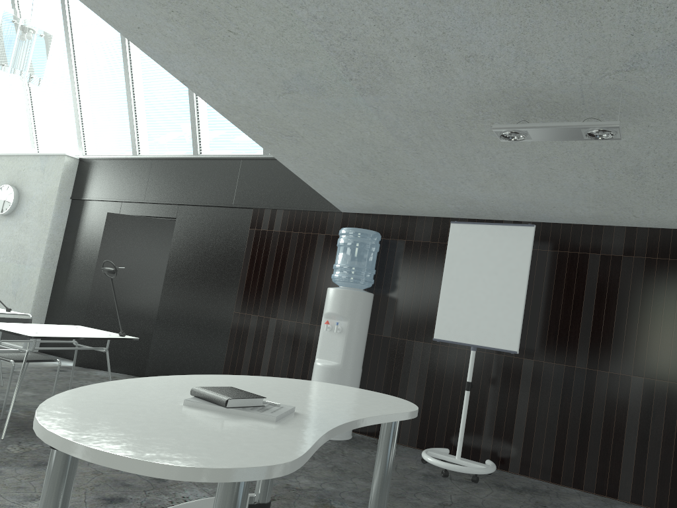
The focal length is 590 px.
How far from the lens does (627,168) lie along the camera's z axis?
3536mm

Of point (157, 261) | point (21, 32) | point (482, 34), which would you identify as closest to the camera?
point (482, 34)

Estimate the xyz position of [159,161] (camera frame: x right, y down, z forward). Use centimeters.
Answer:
(-212, -110, 695)

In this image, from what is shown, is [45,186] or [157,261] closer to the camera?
[157,261]

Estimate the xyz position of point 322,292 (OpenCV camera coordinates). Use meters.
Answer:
(-0.15, 0.37, 5.59)

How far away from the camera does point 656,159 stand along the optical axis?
11.0 feet

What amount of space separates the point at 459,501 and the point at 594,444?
1.31m

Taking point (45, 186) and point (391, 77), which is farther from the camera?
point (45, 186)

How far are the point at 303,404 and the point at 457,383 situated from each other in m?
3.03

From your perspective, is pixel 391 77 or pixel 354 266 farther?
pixel 354 266

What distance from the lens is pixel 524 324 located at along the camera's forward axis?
4679mm

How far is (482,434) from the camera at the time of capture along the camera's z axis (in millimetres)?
4721

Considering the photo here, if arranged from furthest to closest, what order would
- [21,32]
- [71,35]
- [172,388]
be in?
[71,35] → [21,32] → [172,388]

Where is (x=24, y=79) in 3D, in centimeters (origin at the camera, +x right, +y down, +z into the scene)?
(-202, -112, 377)

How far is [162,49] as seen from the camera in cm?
335

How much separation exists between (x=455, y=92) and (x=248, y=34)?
113 cm

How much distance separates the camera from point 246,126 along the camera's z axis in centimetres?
415

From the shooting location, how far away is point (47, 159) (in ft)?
25.1

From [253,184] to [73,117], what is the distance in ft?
10.3

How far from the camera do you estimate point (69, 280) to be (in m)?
7.36

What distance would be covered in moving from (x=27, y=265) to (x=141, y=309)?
194cm

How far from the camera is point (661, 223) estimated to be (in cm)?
426

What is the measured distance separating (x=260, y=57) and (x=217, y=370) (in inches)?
147
